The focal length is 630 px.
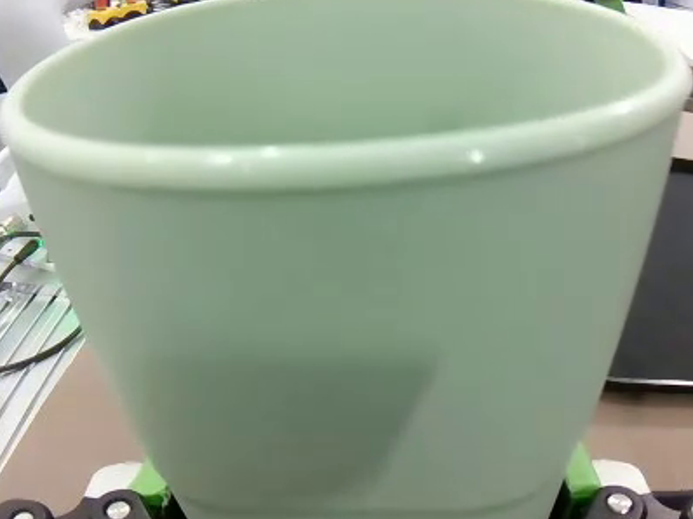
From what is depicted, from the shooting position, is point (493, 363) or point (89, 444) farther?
point (89, 444)

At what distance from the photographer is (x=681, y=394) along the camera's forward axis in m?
0.358

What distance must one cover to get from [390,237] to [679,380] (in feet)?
1.222

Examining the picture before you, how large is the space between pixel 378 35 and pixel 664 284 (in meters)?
0.415

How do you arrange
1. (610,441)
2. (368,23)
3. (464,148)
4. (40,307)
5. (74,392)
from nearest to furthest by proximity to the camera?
(464,148) < (368,23) < (610,441) < (74,392) < (40,307)

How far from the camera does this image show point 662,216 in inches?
20.83

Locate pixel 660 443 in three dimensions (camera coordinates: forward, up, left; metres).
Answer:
(0.329, -0.109, -0.184)

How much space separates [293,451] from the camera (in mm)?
67

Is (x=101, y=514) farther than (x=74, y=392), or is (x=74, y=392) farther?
(x=74, y=392)

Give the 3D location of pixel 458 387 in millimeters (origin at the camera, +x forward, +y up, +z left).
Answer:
(62, -13, -11)

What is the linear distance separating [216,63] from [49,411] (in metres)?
0.330

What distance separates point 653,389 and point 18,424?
21.07 inches

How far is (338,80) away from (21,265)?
0.678 meters

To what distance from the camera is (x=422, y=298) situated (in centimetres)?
5.4

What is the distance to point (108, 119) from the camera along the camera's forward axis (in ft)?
0.315

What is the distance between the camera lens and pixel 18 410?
1.776 feet

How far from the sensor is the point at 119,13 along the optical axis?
1.667 metres

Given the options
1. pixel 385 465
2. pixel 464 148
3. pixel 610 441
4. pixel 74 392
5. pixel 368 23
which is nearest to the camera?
pixel 464 148

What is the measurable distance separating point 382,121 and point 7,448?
1.757 ft

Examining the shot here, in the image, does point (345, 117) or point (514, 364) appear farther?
point (345, 117)

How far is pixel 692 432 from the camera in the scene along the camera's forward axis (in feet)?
1.090

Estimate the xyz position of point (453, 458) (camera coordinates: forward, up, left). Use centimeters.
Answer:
(6.9, -2.3, -1.2)

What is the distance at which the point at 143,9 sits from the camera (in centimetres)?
169.9
